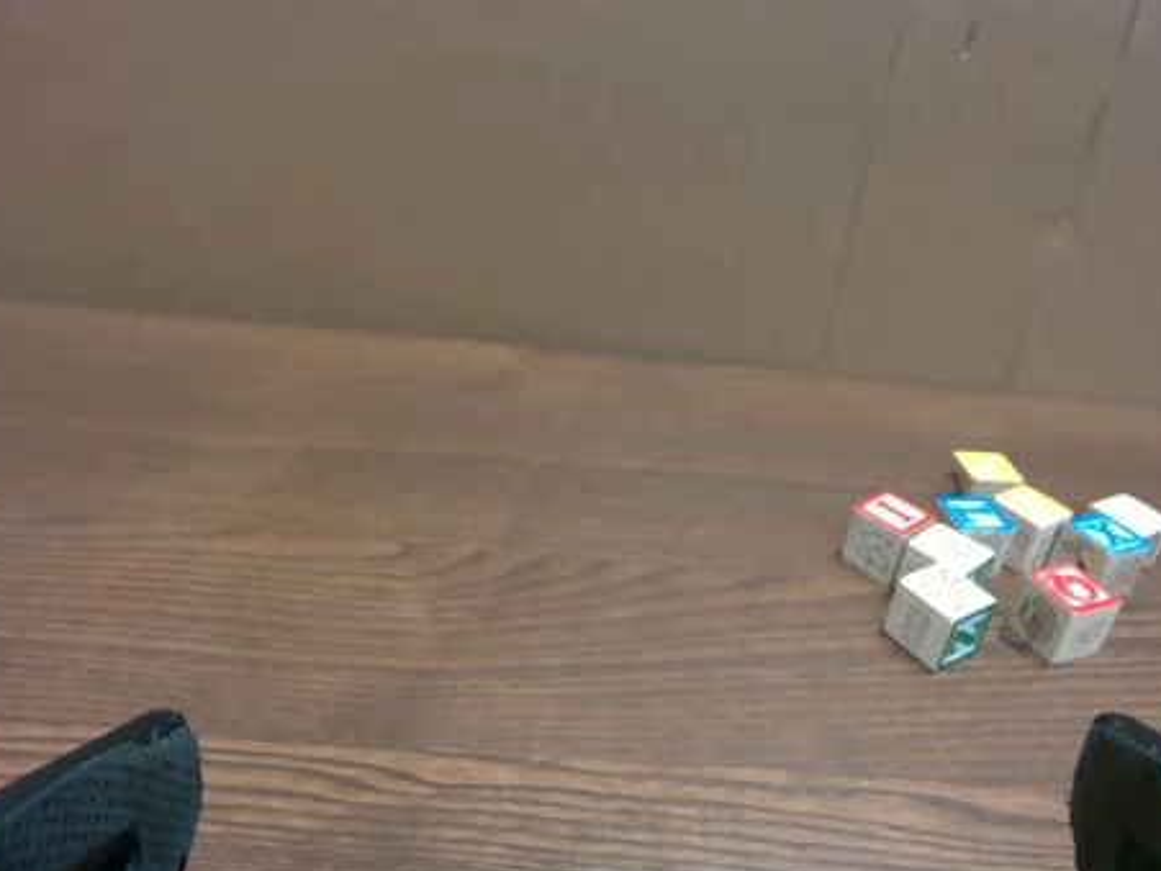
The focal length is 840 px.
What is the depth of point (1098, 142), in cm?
55.1
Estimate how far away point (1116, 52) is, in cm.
52.5
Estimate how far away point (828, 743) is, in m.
0.318
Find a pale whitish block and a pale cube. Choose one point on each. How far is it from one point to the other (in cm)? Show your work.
Pale whitish block: at (938, 617), depth ≈ 34.8 cm
Pale cube: at (1064, 612), depth ≈ 35.9 cm
Gap in the image plane ≈ 5.9 cm
Depth gap = 35.9 − 34.8 = 1.1 cm
Distance = √(gap in the image plane² + depth gap²) = √(5.9² + 1.1²) = 6.0 cm
